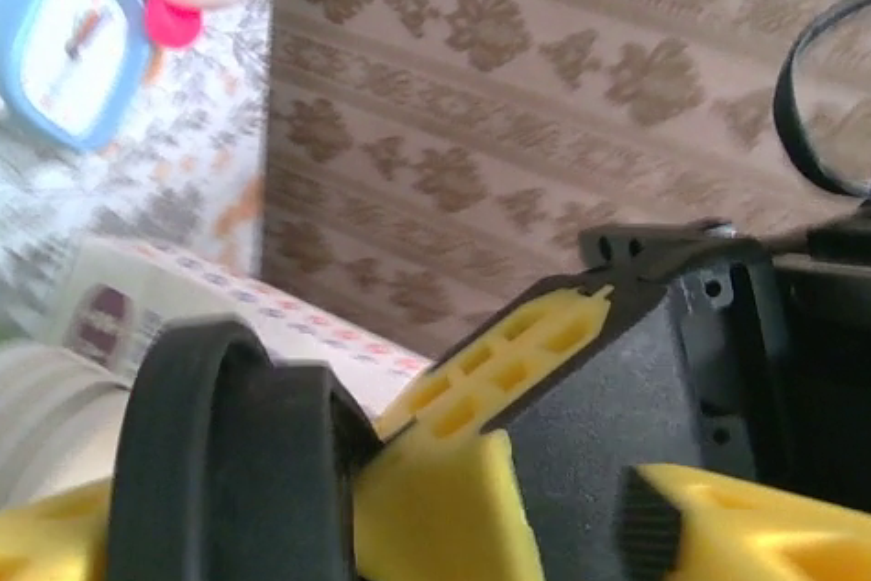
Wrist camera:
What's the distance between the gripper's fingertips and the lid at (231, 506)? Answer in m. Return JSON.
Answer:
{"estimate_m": 0.026}
